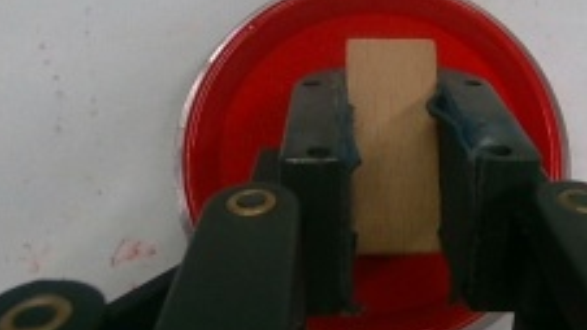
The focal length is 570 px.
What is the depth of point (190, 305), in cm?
6.0
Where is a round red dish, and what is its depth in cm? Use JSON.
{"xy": [287, 45], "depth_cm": 11.9}
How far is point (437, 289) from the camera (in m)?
0.11
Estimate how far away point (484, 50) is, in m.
0.12
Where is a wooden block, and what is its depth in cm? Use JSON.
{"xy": [390, 63], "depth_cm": 10.4}
